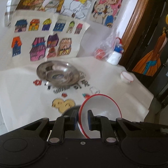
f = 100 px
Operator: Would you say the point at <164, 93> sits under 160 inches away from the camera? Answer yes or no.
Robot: yes
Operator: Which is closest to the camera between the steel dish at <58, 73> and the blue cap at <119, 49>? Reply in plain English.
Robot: Of the two, the steel dish at <58, 73> and the blue cap at <119, 49>, the one nearest the camera is the steel dish.
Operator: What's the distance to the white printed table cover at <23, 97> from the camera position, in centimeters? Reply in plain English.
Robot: The white printed table cover at <23, 97> is at a depth of 24.7 centimeters.
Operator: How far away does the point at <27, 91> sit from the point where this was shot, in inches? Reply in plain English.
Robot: From where the picture was taken, the point at <27, 91> is about 10.4 inches away.
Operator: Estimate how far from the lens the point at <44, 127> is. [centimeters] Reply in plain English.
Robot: From the lens, the point at <44, 127> is about 7.4 centimeters away.
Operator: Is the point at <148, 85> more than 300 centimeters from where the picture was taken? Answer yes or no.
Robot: no
